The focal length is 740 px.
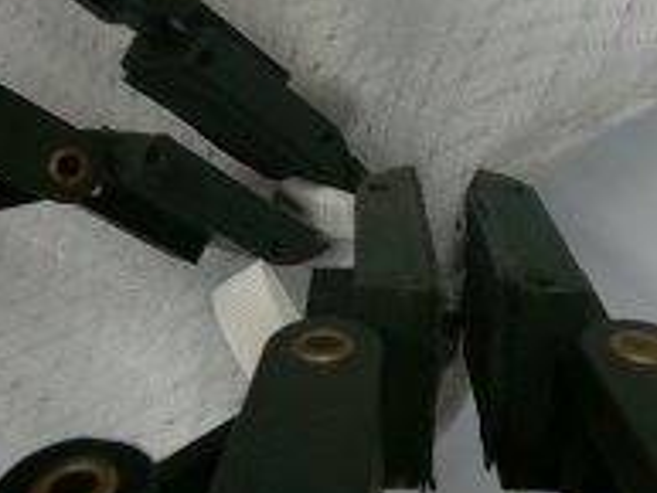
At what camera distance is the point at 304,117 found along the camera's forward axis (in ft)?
0.34

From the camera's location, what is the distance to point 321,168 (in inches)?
4.23

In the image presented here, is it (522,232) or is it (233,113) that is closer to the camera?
(522,232)

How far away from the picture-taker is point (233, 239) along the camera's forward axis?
99mm

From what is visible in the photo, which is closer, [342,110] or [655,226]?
[342,110]

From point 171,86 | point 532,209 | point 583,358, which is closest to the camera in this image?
point 583,358

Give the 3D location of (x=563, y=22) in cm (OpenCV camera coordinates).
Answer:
(3.4, -3.3, 10.4)

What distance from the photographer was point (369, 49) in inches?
4.96

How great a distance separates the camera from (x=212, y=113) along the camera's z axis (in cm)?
10.4

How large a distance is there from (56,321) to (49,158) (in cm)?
7.3

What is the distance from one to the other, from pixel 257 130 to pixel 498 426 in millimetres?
50

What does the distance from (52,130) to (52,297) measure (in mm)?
76

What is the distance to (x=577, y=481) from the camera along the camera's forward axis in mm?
73

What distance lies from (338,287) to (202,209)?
0.03 metres

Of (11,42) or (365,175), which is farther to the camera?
(11,42)

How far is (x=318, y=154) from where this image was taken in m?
0.11

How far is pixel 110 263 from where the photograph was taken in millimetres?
164

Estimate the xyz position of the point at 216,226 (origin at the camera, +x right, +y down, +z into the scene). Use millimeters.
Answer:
(-17, -3, 114)

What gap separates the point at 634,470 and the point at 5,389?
0.13 metres

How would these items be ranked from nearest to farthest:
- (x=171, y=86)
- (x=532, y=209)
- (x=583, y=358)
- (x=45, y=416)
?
(x=583, y=358)
(x=532, y=209)
(x=171, y=86)
(x=45, y=416)

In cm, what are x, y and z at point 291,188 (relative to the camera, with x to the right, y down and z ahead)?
(-0.6, -0.9, 11.7)

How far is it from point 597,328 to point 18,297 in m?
0.13

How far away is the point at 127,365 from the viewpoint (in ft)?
0.49
